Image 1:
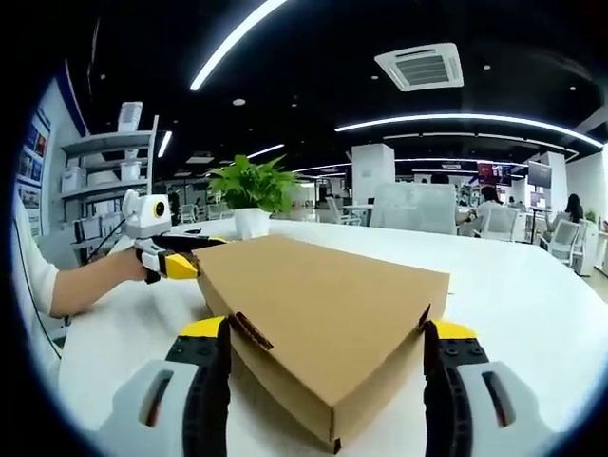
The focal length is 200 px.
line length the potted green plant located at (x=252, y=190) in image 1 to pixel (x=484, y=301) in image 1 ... 28.9 in
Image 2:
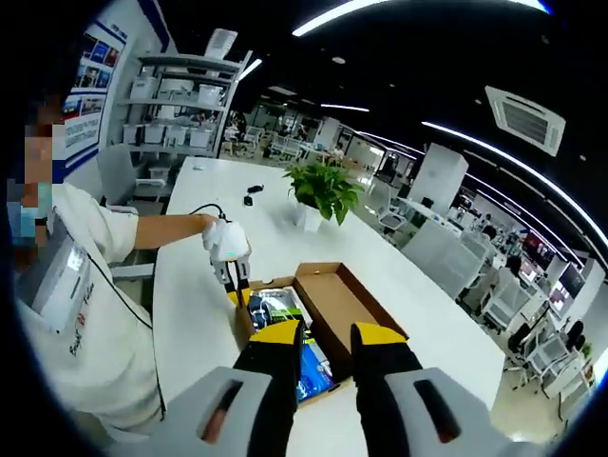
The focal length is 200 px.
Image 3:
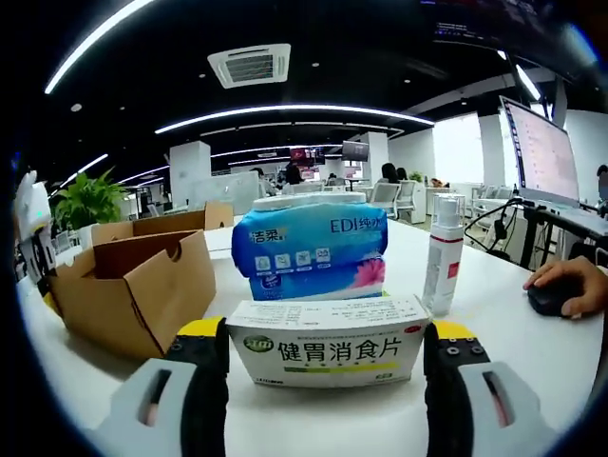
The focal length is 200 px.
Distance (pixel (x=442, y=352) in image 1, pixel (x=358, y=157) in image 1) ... 223.4 in
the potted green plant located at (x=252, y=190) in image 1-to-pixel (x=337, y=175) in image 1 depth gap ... 187.1 in
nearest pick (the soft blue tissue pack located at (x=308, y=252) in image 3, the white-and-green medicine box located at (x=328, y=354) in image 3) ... The white-and-green medicine box
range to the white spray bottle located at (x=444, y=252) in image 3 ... 6.1 in
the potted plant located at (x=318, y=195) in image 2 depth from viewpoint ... 33.0 in
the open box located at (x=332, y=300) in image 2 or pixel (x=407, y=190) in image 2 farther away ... Pixel (x=407, y=190) in image 2
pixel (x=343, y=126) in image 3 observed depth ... 185.5 in
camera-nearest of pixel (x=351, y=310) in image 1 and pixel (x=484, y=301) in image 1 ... Pixel (x=351, y=310) in image 1
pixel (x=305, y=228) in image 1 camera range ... 41.6 in
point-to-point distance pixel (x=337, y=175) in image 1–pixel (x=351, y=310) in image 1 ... 219.6 in
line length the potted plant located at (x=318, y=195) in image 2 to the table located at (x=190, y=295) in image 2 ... 24.5 in
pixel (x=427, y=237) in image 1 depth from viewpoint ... 29.6 in
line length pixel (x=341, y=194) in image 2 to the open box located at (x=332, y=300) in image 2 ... 19.5 in
